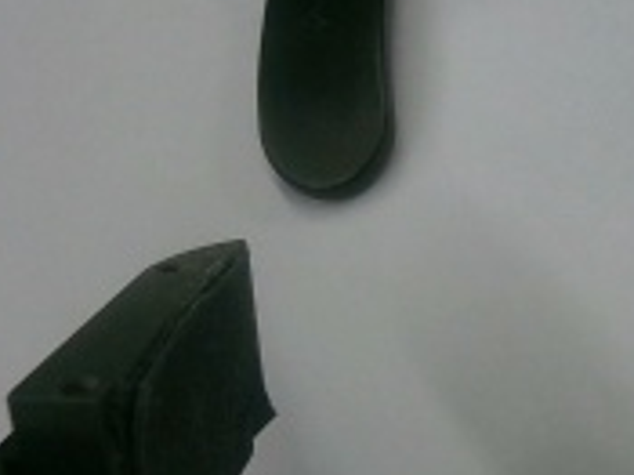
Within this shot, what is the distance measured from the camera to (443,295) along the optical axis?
0.443ft

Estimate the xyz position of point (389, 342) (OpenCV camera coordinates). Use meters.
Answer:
(0.013, 0.018, 0.135)

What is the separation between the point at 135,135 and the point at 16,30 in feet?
0.176

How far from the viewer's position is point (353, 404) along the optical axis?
5.25 inches

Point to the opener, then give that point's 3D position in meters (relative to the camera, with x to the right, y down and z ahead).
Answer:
(327, 19), at (0.003, -0.042, 0.159)

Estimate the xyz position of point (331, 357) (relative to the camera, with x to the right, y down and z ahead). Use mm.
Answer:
(3, 21, 139)

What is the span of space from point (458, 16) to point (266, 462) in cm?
9.4

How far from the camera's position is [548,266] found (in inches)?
5.09

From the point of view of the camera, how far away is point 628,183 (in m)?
0.130

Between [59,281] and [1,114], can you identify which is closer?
[59,281]

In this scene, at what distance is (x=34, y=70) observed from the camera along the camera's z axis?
0.204 m

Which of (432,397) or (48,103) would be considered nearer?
(432,397)

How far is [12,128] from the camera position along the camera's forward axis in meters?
0.198

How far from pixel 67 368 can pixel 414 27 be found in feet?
0.369

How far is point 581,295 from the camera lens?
12.5 cm

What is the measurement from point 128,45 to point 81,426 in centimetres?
14.1

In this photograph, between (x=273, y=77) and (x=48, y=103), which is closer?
(x=273, y=77)

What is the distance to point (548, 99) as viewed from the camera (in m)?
0.143
